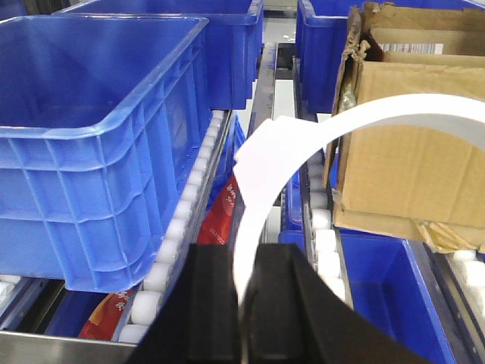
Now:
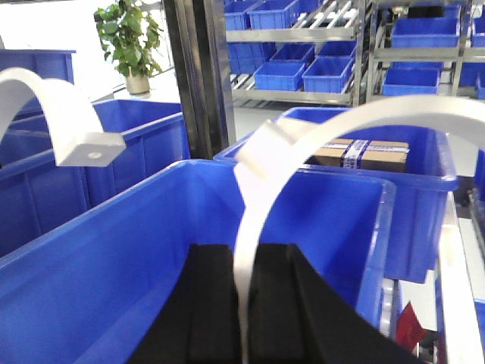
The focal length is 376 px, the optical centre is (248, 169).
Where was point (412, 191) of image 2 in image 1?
[226, 30]
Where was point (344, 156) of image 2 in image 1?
hidden
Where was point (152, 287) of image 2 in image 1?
hidden
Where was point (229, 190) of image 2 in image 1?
[72, 43]
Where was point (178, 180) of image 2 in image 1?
[18, 36]
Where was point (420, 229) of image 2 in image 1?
[236, 63]
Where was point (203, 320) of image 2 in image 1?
on the gripper
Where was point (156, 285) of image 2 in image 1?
hidden
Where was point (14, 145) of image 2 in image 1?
out of view
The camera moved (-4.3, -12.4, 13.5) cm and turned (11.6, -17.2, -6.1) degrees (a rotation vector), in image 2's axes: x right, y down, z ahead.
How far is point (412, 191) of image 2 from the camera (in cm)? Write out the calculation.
Match in image 1: (226, 30)
Lens distortion: small
Without the rotation = (226, 30) rotated by (-11.6, 17.2, 6.1) degrees = (350, 113)
Disparity in y = 113 − 191 = -78 px
Pixels from centre = 113 − 169 = -56 px
Depth = (focal length × move down − pixels from centre × move ahead) / disparity = (376 × (-12.4) − (-56) × 13.5) / (-78) = (-4662.4 − (-756)) / (-78) = -3906.4 / (-78) = 50.1 cm
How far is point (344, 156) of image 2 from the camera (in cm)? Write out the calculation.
Match in image 1: hidden, so can't triangulate
Estimated depth ≈ 83.4 cm
